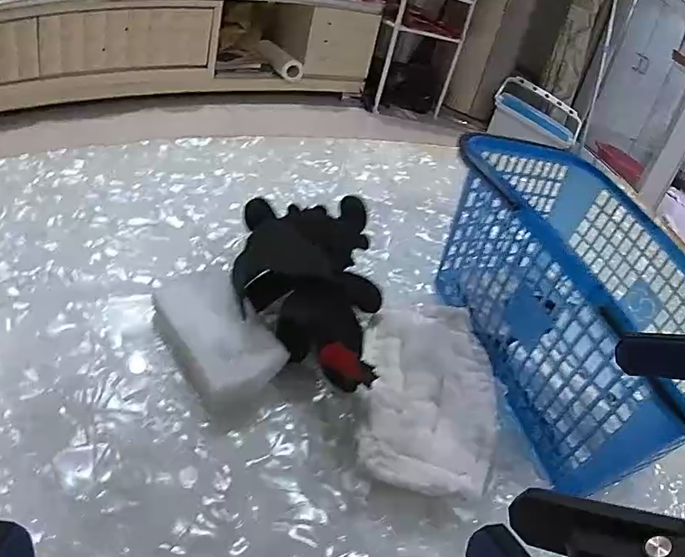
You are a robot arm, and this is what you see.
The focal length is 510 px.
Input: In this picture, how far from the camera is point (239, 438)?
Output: ~0.277 m
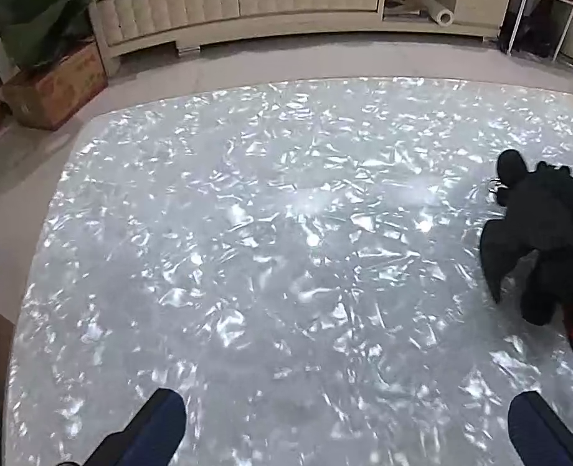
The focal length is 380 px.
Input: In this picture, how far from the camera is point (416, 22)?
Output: ~1.362 m
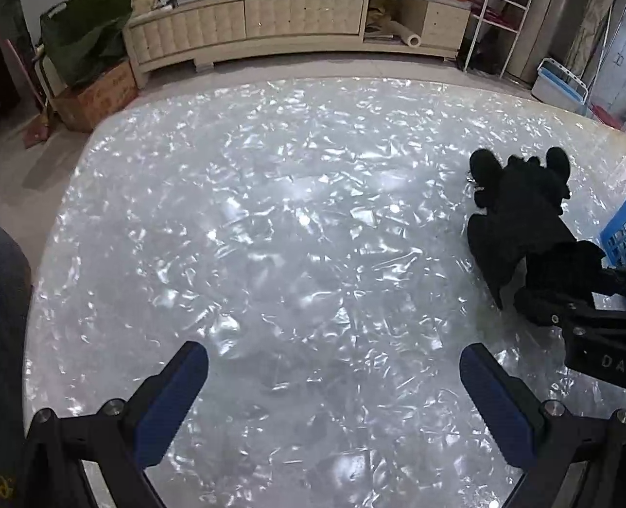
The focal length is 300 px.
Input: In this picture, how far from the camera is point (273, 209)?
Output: ~0.202 m
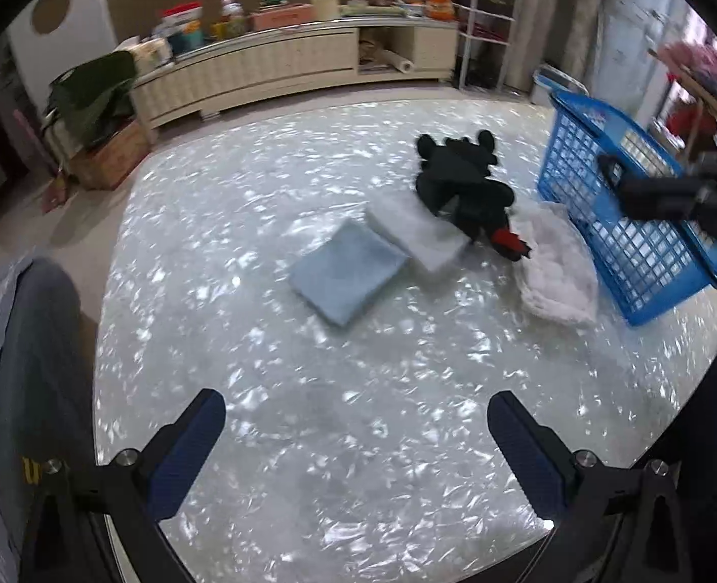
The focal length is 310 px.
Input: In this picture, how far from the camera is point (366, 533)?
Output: ~0.157 m
